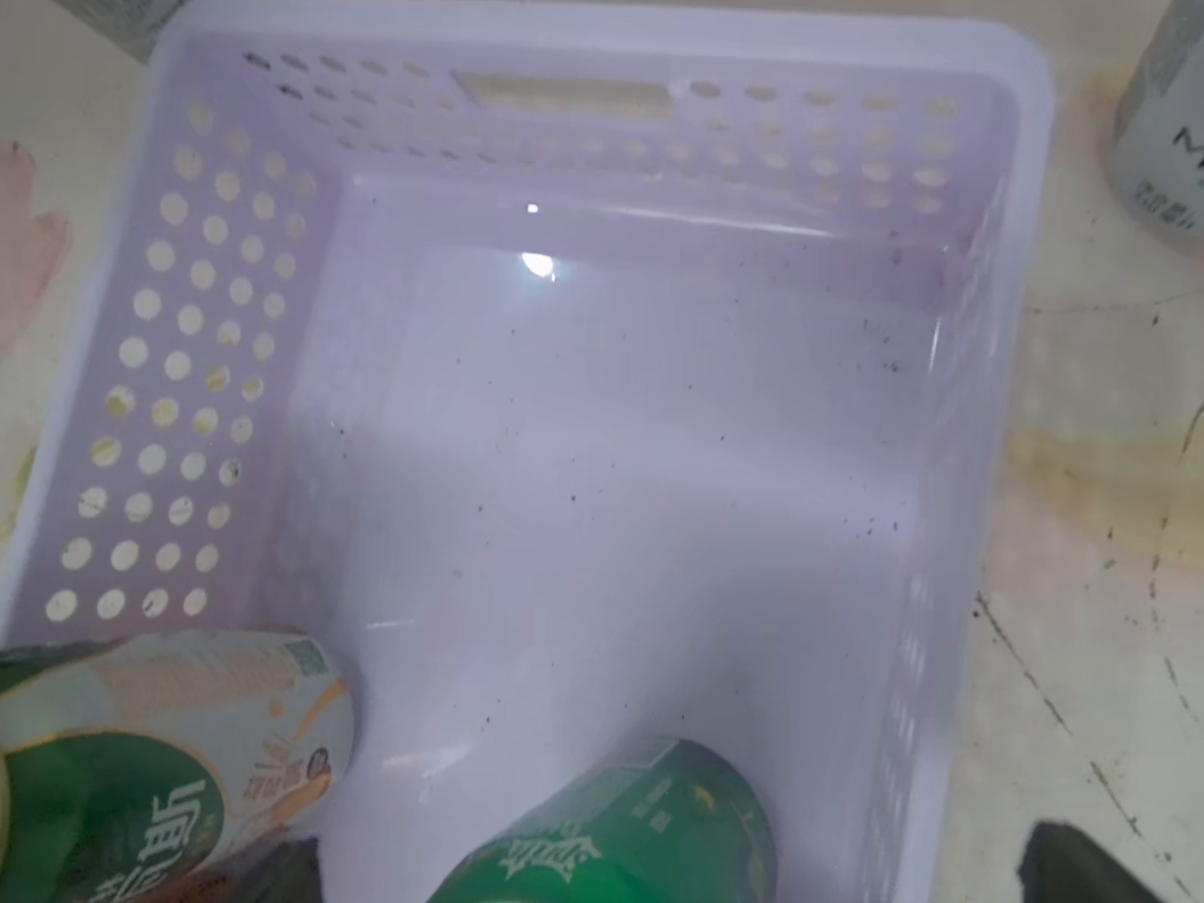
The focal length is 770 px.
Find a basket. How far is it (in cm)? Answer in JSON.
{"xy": [531, 393], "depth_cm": 27.6}
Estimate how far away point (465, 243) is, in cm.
29.3
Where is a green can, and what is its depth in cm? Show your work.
Location: (45, 783)
Edge pixels: (25, 649), (133, 898)
Size in pixels = √((133 − 25)² + (898 − 649)²) = 271 px
Physical size ≈ 6.5 cm
Depth = focal length × physical size ÷ size in pixels = 770 × 6.5 ÷ 271 = 18.5 cm
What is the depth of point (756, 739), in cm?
23.8
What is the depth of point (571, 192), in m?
0.28
